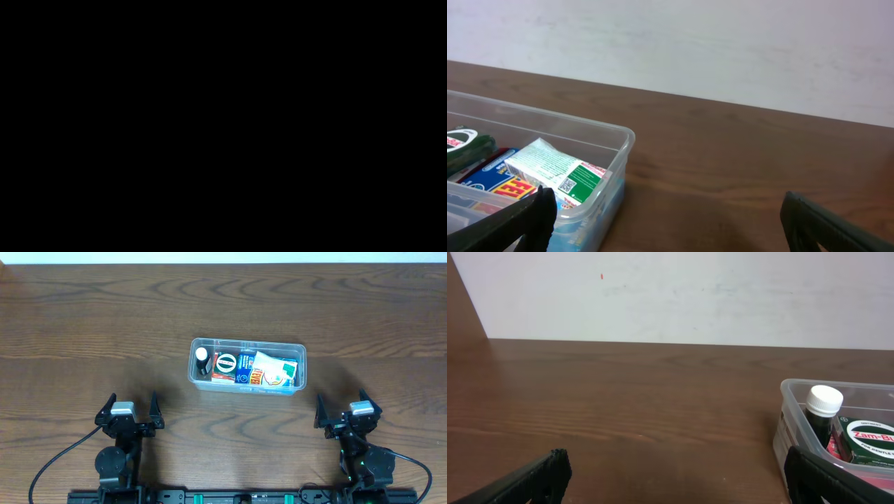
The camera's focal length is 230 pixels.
For the fingers to line up with the bottle at (825, 403), the hand should shift 148mm to the right.
Along the gripper's pointing direction, the bottle at (825, 403) lies ahead of the fingertips by 115mm.
